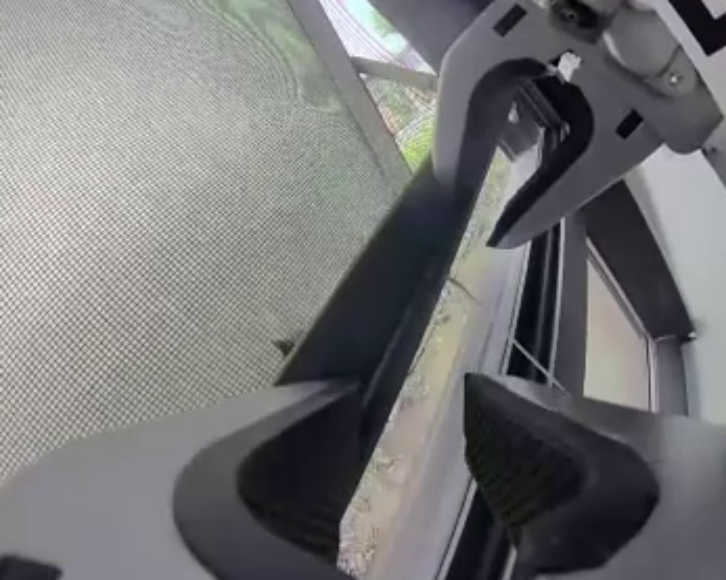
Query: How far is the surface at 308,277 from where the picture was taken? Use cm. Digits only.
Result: 47.0
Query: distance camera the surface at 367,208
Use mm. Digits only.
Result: 564
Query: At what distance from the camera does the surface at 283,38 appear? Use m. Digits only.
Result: 0.415
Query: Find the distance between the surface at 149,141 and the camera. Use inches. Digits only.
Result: 12.1
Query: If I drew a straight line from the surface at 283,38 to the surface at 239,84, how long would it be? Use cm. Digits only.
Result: 13.5
